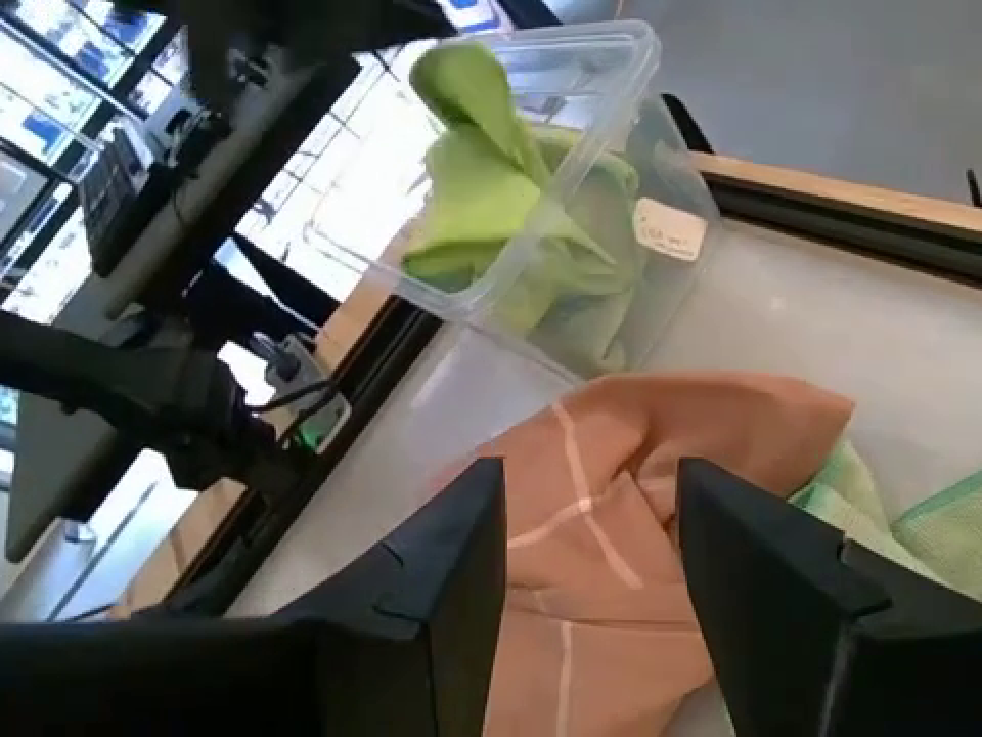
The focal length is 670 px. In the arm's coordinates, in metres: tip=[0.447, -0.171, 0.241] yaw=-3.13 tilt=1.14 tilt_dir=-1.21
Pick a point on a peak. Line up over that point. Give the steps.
Peak: at (479, 113)
Spot straight below the gripper: (925, 722)
Gap right in the picture ≈ -0.096 m
Gap up in the picture ≈ 0.287 m
Picture right, in the arm's axes = (cos(yaw), sin(yaw)) = (cos(-3.13), sin(-3.13)) = (-1.000, -0.012)
Picture up, in the arm's axes = (-sin(yaw), cos(yaw)) = (0.012, -1.000)
Move = gap right · picture right + gap up · picture up = -0.096 · (-1.000, -0.012) + 0.287 · (0.012, -1.000) = (0.099, -0.286) m
Goal = tip + move = (0.447, -0.171) + (0.099, -0.286) = (0.546, -0.457) m
Distance to move = √(0.099² + (-0.286)²) = 0.303 m
Already lined up (within 0.02 m)? 0.303 ≥ 0.02, so no
